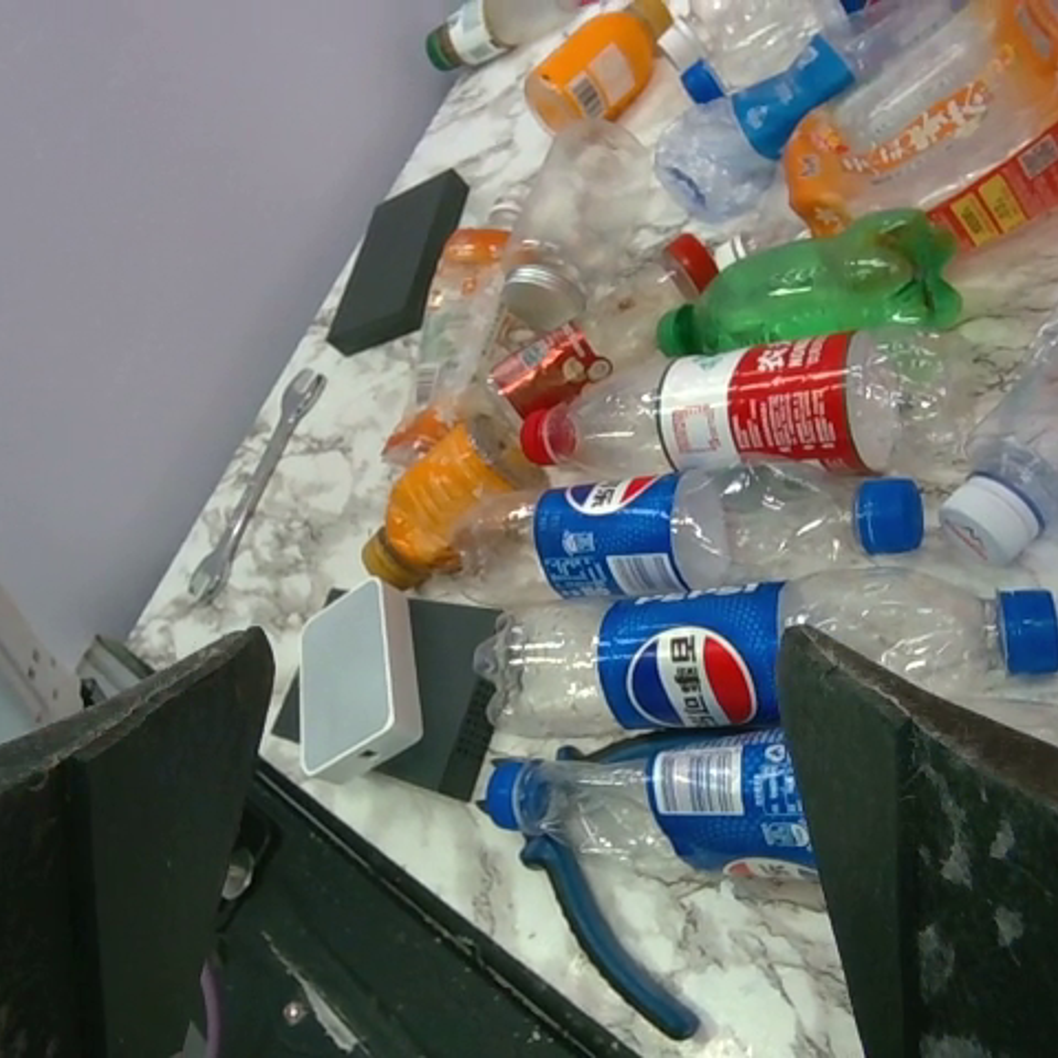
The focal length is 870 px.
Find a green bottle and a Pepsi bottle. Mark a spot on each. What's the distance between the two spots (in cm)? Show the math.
Green bottle: at (867, 276), depth ~ 36.8 cm
Pepsi bottle: at (583, 671), depth ~ 36.3 cm
Offset across the image ~ 20.7 cm
Depth offset = 36.8 - 36.3 = 0.5 cm
Straight-line distance = sqrt(offset across the image**2 + depth offset**2) = sqrt(20.7**2 + 0.5**2) = 20.7 cm
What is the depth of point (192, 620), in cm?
70.8
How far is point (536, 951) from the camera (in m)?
0.385
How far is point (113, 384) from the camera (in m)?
0.762
